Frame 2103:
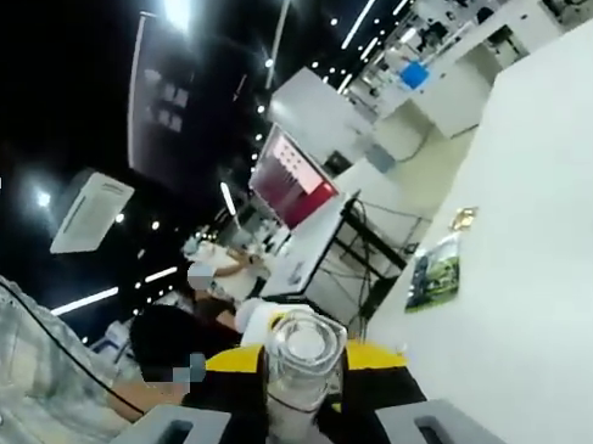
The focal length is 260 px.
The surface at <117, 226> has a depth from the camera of 3.12 meters.
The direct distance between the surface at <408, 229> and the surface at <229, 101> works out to 1.98 meters.
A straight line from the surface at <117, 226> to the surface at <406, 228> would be 3.71 meters long.
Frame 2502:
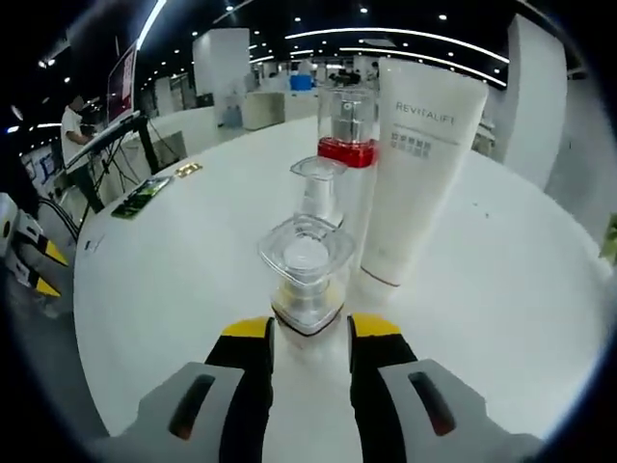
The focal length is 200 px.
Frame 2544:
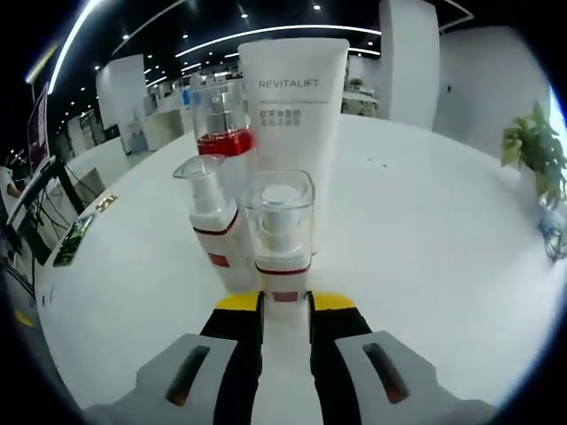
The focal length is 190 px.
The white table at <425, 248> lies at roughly 0.18 meters from the camera.
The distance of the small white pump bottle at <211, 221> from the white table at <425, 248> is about 0.23 meters.
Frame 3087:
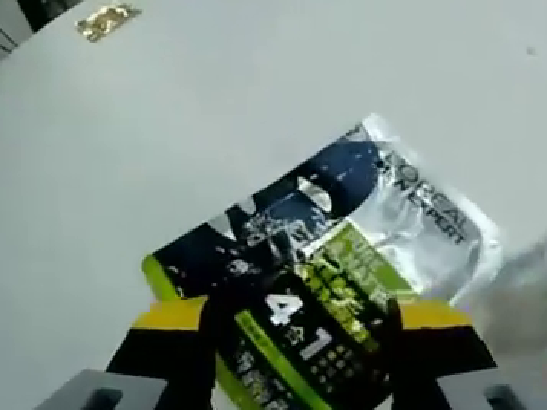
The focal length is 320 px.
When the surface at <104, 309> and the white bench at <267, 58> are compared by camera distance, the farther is the white bench at <267, 58>.
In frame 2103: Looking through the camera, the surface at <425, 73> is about 2.38 meters away.
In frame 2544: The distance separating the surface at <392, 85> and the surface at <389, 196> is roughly 2.35 meters.
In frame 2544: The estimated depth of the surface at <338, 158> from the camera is 0.37 meters.
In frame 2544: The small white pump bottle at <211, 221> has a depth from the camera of 0.11 meters.
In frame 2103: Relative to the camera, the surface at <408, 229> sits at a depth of 2.13 meters.
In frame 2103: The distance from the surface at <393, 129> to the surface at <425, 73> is 1.08 meters.
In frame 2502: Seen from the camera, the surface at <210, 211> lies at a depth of 0.28 meters.
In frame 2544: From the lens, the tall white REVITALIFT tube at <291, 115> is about 0.09 meters away.
